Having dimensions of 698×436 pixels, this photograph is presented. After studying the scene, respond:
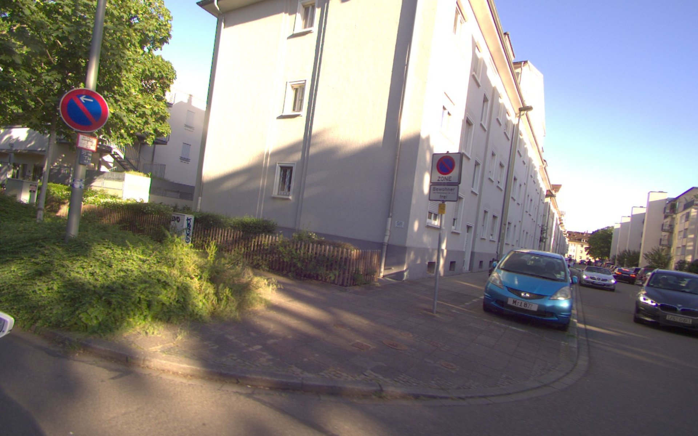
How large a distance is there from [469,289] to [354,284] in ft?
15.0

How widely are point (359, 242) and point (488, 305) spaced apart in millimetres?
4783

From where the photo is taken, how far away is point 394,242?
35.9ft

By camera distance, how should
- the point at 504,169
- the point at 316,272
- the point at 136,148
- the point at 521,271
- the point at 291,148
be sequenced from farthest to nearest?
the point at 136,148 → the point at 504,169 → the point at 291,148 → the point at 521,271 → the point at 316,272

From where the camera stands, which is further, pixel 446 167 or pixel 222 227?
pixel 222 227

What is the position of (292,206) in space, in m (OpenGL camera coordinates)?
(-2.15, 0.75, -13.33)

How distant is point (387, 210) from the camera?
11.2 meters

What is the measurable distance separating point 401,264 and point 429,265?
9.14 feet

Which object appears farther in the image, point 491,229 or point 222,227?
point 491,229

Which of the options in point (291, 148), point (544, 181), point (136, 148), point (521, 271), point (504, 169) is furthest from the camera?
point (544, 181)

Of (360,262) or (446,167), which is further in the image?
(360,262)

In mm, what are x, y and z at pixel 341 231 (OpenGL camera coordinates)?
(-320, -114, -12004)

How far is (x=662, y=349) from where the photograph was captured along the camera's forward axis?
7190 mm

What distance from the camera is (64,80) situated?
23.9ft

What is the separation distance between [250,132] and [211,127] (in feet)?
8.59

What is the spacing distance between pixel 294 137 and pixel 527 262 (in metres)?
8.95

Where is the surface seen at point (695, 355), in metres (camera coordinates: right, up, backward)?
(6.85, -2.44, -7.12)

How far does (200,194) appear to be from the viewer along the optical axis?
52.3 ft

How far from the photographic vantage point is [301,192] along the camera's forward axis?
13.1m

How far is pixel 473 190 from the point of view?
16.7 m

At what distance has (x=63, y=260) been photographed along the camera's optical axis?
458 cm

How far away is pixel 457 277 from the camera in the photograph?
14.5 metres

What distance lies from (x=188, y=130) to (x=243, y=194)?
22300 millimetres
